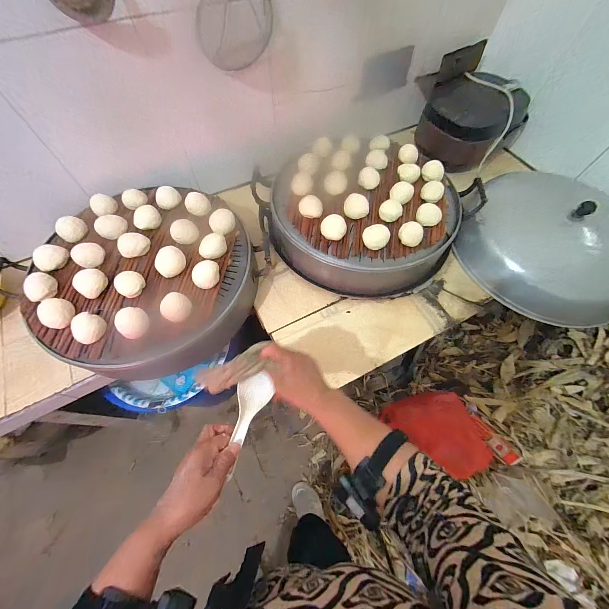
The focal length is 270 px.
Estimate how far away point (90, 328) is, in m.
0.546
